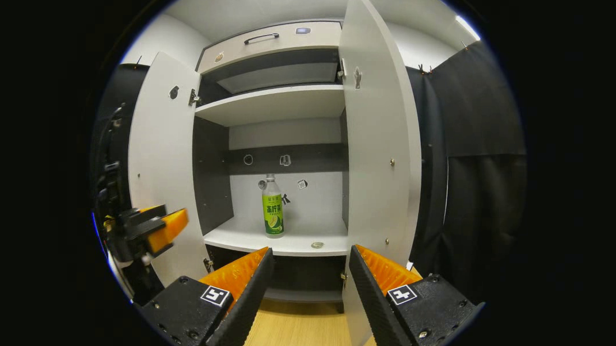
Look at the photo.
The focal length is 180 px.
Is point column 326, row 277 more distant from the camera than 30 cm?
yep

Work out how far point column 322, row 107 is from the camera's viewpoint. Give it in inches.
About 19.9 in.

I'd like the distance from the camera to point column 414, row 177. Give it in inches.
It's about 5.1 in away.

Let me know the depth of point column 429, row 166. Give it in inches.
About 37.1 in from the camera.

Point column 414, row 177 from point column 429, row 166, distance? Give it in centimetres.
It's about 108.7 cm.

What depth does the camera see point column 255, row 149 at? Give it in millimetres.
About 662 mm from the camera.

